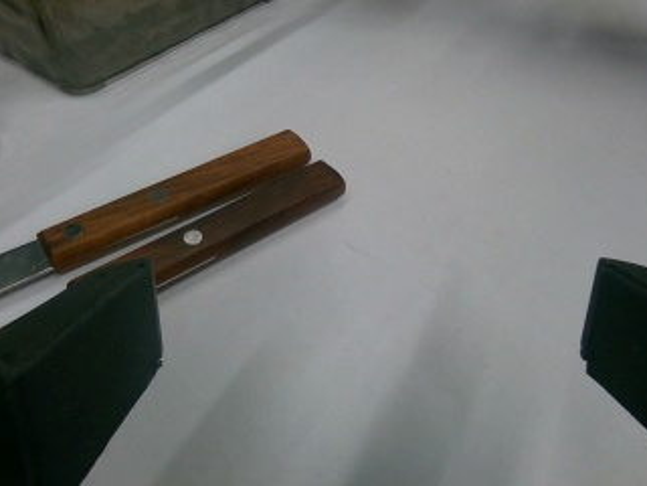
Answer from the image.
I want to know how far the wooden-handled cutlery @ <205, 207> is from the camera.
156mm
Depth estimate for the spot at pixel <27, 286>, please.
132mm
What distance is the spot at pixel <385, 280> from the camera at?
153mm
